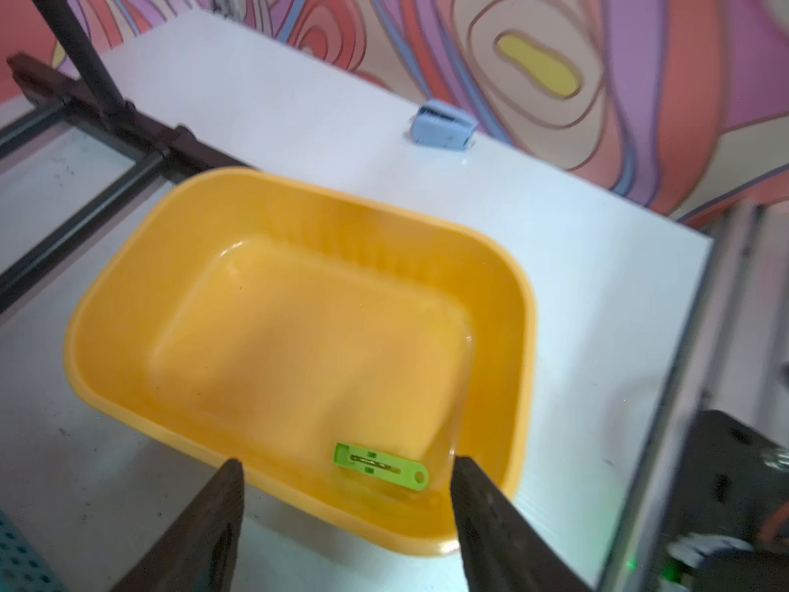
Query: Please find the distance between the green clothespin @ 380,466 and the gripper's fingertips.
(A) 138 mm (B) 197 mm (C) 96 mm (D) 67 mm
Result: (C) 96 mm
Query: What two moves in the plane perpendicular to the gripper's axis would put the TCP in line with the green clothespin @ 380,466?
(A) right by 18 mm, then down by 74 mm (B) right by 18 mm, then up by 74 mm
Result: (A) right by 18 mm, then down by 74 mm
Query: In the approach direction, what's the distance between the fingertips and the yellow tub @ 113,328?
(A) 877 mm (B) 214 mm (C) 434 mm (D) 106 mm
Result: (D) 106 mm
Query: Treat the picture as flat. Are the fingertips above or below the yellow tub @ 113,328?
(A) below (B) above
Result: (A) below
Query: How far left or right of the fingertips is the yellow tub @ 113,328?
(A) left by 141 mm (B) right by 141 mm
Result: (A) left by 141 mm
